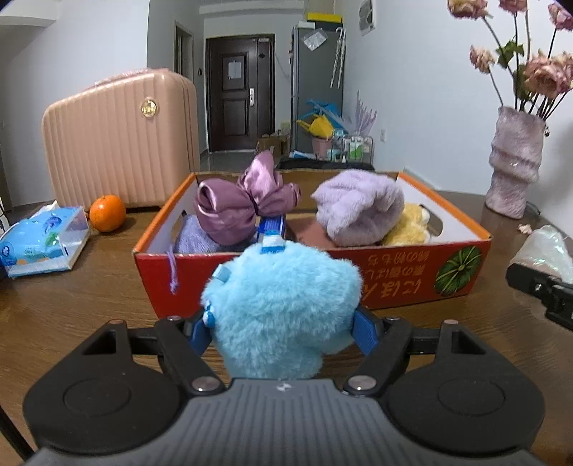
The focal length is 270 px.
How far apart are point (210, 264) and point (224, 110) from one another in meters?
4.691

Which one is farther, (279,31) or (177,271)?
(279,31)

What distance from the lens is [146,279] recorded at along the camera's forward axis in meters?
0.190

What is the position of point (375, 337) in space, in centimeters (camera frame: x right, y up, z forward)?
(3.6, -3.9, 9.9)

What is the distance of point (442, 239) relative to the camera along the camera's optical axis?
0.287 meters

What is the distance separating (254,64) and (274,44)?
496 millimetres

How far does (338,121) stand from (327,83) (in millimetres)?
725

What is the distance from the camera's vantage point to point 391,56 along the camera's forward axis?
1338mm

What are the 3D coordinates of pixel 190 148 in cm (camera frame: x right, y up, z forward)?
(-16.6, 16.2, 43.2)

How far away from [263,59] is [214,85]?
93.8 cm

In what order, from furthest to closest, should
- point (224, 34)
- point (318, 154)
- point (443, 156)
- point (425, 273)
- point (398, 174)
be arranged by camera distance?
1. point (224, 34)
2. point (318, 154)
3. point (443, 156)
4. point (398, 174)
5. point (425, 273)

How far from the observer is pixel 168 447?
0.036 m

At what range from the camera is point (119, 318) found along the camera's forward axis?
0.214 metres

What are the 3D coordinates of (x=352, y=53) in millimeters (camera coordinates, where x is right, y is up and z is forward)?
(654, 1823, 2094)

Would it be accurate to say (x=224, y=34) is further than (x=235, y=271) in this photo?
Yes

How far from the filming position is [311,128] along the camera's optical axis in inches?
98.93

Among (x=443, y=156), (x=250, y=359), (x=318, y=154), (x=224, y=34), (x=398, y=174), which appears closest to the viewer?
(x=250, y=359)

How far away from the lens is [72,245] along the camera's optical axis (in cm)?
28.2

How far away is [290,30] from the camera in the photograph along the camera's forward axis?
3429 mm

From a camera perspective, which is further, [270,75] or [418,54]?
[270,75]

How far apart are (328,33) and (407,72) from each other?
162.8cm

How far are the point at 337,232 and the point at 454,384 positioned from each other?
0.620 ft

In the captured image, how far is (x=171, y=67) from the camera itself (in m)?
2.523
